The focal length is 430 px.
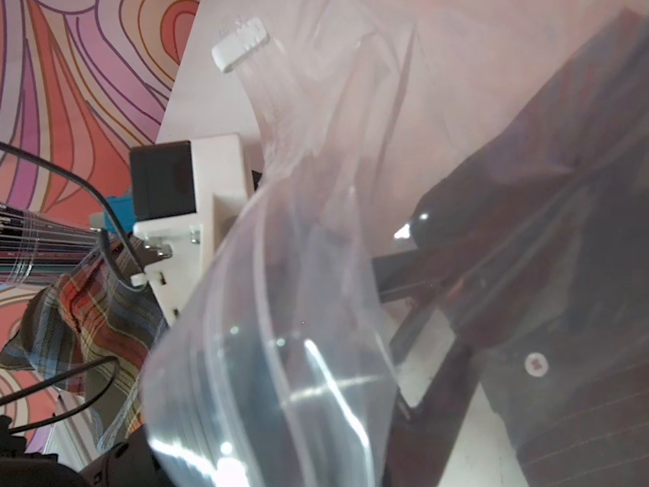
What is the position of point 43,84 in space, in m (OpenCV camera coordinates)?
(-0.382, -0.199, 0.632)

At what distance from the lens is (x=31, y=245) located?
492 millimetres

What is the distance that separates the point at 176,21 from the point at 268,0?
26.1 cm

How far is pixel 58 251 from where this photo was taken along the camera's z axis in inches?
20.15

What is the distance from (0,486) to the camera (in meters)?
0.118

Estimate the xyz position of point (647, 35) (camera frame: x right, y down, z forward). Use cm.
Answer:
(16.2, -9.6, 21.8)

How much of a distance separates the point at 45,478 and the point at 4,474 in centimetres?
1.4

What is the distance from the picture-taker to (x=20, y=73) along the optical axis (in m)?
0.614

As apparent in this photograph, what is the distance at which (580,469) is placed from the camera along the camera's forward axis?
185 millimetres

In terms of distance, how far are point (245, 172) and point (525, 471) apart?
19.5 centimetres

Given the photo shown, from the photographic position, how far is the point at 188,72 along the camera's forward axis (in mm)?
647

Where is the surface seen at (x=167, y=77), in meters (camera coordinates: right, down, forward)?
(-0.249, -0.244, 0.735)

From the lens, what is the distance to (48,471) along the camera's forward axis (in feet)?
0.444

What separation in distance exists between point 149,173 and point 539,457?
0.709 feet

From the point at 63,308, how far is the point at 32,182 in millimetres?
369

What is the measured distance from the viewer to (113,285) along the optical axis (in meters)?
0.336

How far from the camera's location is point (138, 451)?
0.526 feet
